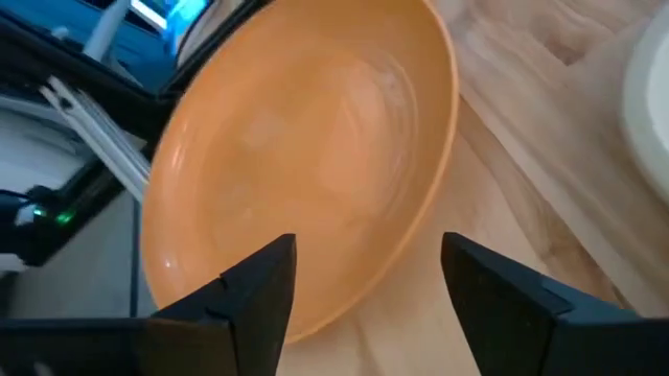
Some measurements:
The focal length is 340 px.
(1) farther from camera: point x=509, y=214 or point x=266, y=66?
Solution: point x=266, y=66
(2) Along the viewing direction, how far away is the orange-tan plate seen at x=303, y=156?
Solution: about 23.3 cm
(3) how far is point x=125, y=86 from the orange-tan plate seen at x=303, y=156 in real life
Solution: about 18.3 cm
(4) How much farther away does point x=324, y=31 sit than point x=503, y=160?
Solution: about 8.0 cm
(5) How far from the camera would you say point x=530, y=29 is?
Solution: about 17.5 cm
